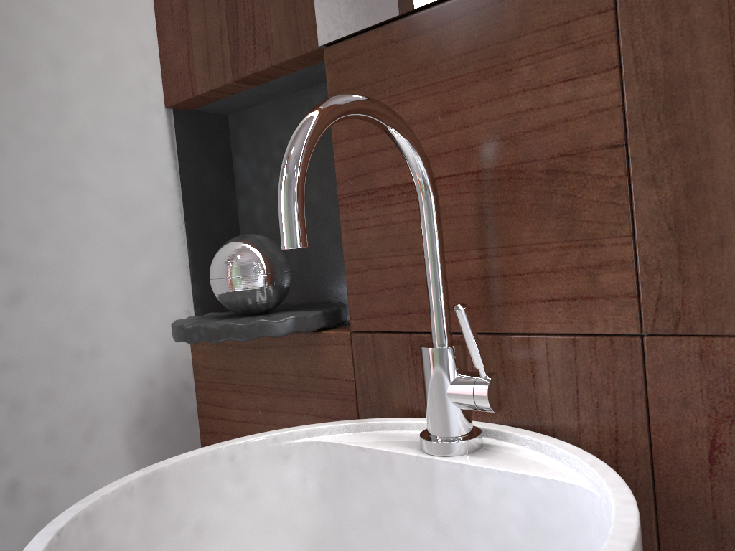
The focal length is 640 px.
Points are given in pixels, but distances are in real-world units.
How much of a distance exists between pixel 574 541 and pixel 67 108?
29.4 inches

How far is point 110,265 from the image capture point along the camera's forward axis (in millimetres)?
833

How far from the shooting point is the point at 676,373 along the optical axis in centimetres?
50

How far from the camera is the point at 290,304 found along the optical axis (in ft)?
3.00

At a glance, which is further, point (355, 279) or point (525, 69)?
point (355, 279)

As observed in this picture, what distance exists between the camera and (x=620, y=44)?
504 millimetres

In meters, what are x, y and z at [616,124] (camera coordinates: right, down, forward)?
(0.20, -0.12, 0.51)

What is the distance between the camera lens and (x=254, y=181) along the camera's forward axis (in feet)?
3.19

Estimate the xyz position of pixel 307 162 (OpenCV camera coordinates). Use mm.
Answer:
(-42, -79, 447)

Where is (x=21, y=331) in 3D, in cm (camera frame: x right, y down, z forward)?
(-41, 7, 75)

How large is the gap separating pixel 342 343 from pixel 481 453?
8.9 inches

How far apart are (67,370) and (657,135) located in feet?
2.30

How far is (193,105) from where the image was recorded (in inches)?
35.8

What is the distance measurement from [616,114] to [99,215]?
634mm

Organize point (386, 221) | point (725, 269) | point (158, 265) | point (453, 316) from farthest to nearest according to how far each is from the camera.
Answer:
point (158, 265)
point (386, 221)
point (453, 316)
point (725, 269)

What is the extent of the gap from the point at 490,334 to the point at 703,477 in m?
0.21

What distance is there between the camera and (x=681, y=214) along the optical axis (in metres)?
0.49

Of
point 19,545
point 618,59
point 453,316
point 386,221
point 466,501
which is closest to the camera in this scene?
point 618,59

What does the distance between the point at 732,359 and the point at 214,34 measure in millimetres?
693

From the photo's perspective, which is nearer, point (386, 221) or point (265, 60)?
point (386, 221)

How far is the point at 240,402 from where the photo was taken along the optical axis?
857mm

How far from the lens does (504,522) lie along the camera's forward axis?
517 millimetres

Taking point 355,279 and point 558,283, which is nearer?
point 558,283
